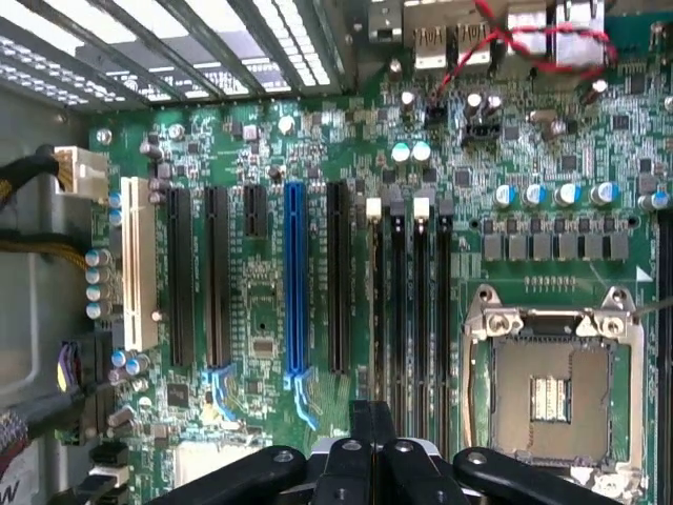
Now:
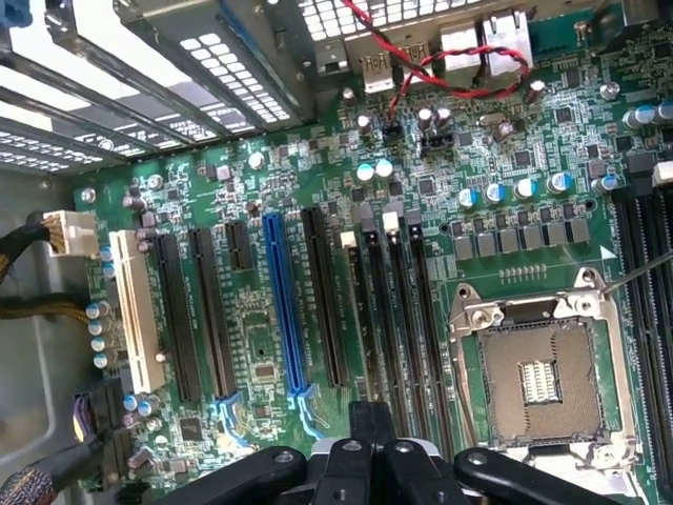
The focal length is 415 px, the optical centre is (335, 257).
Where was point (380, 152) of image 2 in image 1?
[418, 134]
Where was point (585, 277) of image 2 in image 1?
[615, 297]
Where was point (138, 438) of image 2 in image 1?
[121, 396]
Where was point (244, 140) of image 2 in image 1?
[276, 101]
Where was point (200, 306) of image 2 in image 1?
[205, 269]
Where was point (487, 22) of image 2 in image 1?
[561, 7]
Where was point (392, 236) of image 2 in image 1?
[420, 224]
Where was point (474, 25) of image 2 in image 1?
[546, 9]
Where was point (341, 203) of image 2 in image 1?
[369, 182]
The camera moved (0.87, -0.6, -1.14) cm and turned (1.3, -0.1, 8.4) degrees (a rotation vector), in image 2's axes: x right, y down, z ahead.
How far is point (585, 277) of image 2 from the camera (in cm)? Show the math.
Same point in image 1: (615, 297)
Lens distortion: small
Without the rotation = (615, 297) rotated by (-1.3, 0.1, -8.4) degrees = (620, 265)
Shift in x = 620 - 585 = 35 px
Pixels from centre = 620 - 335 = 285 px
Depth = (focal length · move right - pixels from centre · move ahead) / shift = (415 · 0.87 - 285 · (-1.14)) / 35 = (361.05 - (-324.9)) / 35 = 685.95 / 35 = 19.6 cm
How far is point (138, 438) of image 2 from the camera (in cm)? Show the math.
Same point in image 1: (121, 396)
Lens distortion: small
Without the rotation = (121, 396) rotated by (-1.3, 0.1, -8.4) degrees = (144, 436)
Shift in x = 144 - 138 = 6 px, too small to triangulate
Estimated depth ≈ 23.3 cm
